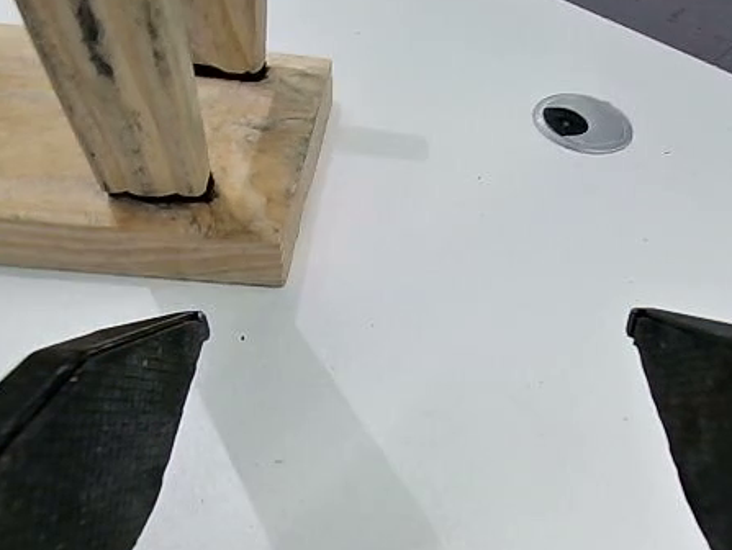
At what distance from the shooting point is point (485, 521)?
152mm

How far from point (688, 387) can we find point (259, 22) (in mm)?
233

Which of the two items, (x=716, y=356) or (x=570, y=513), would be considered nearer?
(x=716, y=356)

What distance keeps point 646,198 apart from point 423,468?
0.182 m

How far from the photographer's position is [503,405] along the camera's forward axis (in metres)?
0.175

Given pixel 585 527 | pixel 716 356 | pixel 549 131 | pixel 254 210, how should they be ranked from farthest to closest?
pixel 549 131, pixel 254 210, pixel 585 527, pixel 716 356

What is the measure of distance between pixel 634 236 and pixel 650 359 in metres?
0.164

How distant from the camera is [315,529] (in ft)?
0.504

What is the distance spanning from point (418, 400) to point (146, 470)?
0.365 ft

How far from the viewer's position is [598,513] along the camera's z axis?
15.2cm

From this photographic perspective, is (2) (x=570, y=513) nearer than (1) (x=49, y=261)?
Yes

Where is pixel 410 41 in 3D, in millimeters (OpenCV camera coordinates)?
(31, -157, 340)

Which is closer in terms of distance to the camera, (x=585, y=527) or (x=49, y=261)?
(x=585, y=527)

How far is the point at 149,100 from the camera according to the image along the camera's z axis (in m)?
0.167

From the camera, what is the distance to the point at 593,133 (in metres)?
0.279

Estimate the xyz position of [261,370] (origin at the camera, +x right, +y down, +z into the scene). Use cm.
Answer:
(-3.8, 3.5, 18.7)

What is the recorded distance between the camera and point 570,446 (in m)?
0.166

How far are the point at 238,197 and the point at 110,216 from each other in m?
0.045

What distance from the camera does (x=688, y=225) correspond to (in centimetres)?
23.2

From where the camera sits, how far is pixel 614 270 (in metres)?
0.214

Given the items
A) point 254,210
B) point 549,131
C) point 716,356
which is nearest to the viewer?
point 716,356

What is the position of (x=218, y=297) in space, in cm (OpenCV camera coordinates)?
(-5.9, 0.9, 20.8)

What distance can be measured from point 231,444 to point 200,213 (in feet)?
0.288
